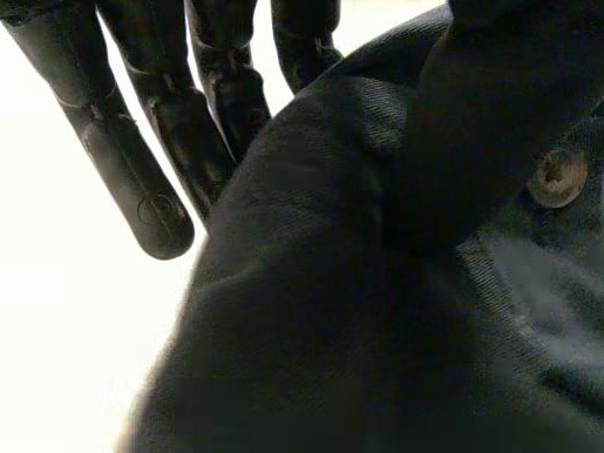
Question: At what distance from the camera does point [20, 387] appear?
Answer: 50.6 cm

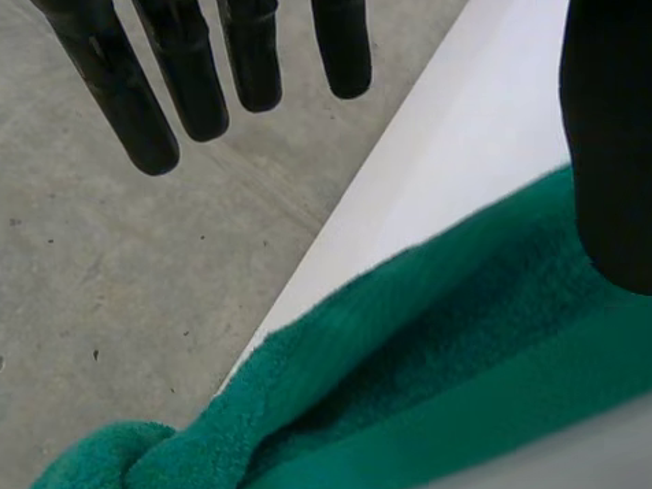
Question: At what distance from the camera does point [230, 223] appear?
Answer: 49.9 cm

